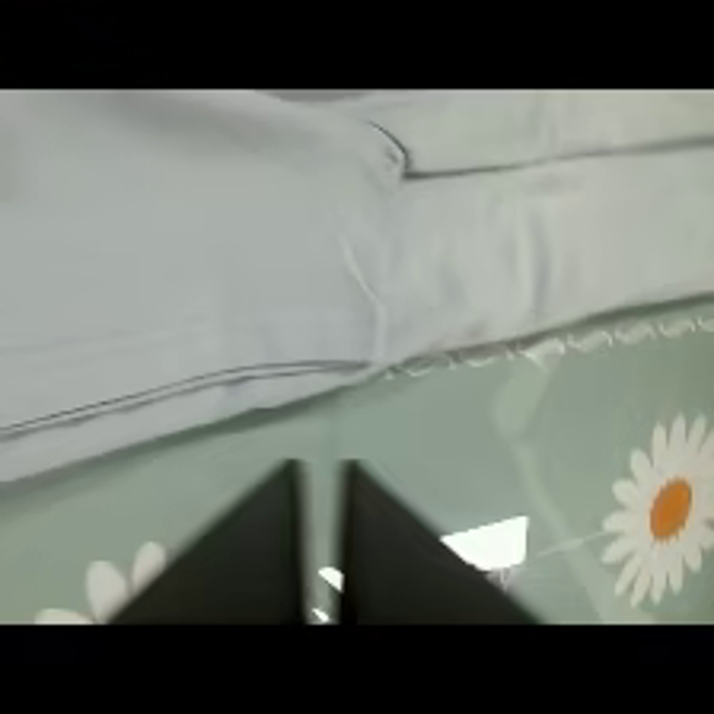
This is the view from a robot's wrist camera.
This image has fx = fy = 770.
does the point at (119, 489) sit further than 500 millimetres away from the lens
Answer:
no
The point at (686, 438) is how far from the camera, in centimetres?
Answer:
45.9 centimetres
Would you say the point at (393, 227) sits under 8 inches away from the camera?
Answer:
no
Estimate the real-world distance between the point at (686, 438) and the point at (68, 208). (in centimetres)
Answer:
37.6 centimetres
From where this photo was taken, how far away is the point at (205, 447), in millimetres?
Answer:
297 millimetres
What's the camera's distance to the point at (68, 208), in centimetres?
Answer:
25.2 centimetres
